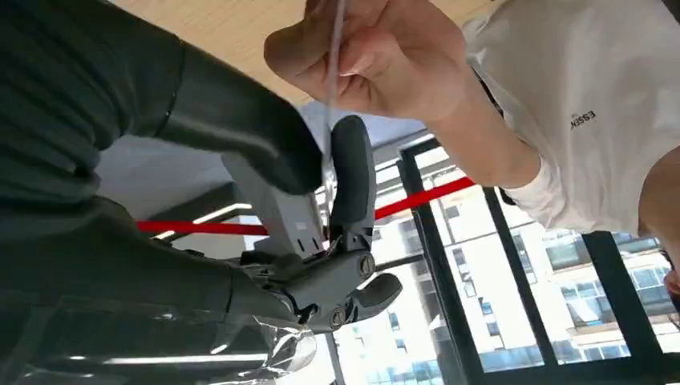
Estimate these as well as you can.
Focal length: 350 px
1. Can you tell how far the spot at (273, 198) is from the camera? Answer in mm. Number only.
1071
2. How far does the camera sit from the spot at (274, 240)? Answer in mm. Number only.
1076
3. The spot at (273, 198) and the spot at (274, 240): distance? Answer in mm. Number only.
129
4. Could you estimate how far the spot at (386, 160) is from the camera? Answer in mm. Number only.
2711
